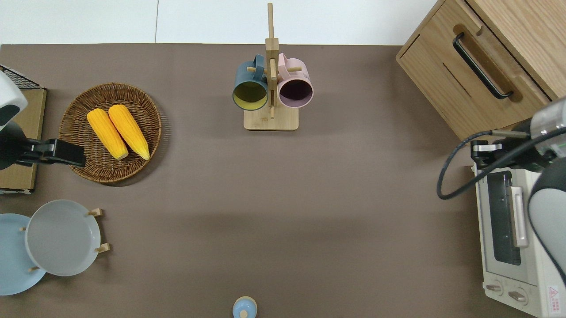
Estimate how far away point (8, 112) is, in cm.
35.3
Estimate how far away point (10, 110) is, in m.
0.354
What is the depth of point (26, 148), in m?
0.418
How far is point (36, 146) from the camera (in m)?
0.433
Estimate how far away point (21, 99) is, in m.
0.356
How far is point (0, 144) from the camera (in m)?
0.380
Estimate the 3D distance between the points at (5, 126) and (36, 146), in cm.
4.9
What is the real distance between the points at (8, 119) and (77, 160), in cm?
12.3
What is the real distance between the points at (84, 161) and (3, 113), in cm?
17.7
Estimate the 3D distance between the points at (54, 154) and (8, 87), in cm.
10.9
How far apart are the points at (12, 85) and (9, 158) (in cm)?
10.3
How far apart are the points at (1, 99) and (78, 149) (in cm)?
13.9
